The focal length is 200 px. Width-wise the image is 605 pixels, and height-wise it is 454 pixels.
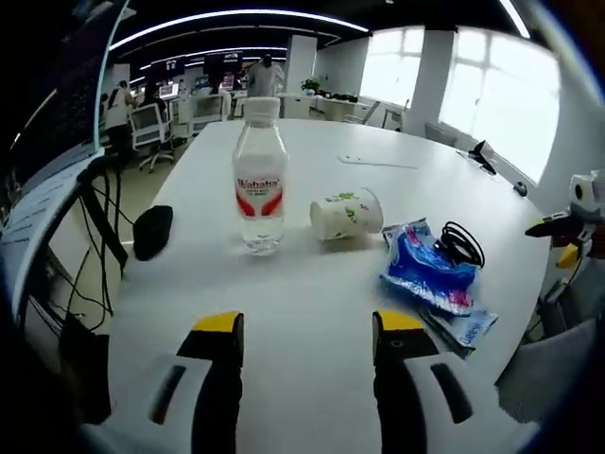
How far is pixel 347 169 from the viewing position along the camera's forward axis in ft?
1.553

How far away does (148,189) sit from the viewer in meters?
1.671

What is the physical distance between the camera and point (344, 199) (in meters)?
0.253

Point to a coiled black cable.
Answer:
(444, 238)

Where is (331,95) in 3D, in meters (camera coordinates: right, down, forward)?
(0.424, -2.448, 3.138)

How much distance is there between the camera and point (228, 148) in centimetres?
51.6

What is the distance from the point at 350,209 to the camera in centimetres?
24.4

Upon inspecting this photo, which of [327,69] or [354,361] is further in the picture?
[327,69]

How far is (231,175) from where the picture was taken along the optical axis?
39.5 centimetres

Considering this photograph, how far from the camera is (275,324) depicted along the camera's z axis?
178mm

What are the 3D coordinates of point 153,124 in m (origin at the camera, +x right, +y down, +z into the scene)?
(-1.954, -1.281, 1.692)

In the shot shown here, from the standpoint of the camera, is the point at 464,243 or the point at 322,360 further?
the point at 464,243

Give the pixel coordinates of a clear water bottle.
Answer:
(258, 181)

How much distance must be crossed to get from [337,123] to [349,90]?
15.037ft

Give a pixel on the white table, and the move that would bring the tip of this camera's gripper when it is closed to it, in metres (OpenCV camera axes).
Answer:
(312, 284), offset (0.007, 0.015, 0.096)

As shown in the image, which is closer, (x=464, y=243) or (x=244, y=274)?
(x=244, y=274)

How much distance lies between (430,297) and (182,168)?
1.804 ft

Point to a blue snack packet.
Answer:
(430,270)

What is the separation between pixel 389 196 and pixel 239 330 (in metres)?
0.392

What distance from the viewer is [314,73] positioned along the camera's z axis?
4972 mm

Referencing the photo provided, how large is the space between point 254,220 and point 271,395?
171 mm

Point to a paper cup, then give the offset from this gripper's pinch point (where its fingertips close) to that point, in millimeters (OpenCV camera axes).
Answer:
(346,215), offset (49, -64, 117)
